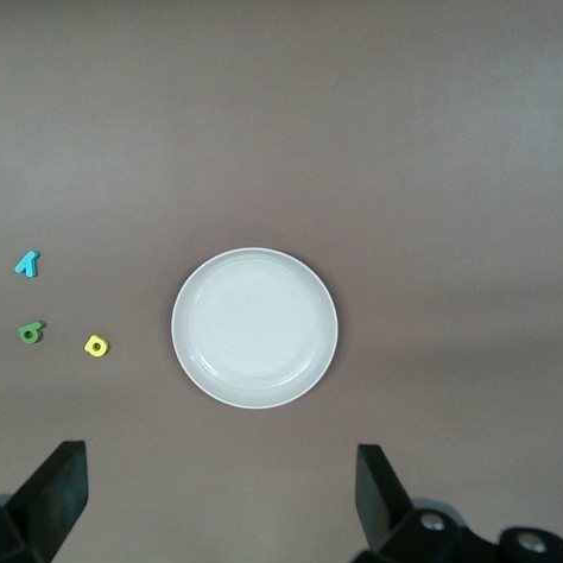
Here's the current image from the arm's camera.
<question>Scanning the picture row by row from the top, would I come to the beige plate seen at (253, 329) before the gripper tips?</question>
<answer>yes</answer>
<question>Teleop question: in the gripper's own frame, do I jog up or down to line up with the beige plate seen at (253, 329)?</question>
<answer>down</answer>
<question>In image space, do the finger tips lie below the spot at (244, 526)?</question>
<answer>no</answer>
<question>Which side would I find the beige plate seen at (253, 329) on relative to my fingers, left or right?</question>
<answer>right</answer>
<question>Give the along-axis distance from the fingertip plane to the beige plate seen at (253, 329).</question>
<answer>0.403 m</answer>
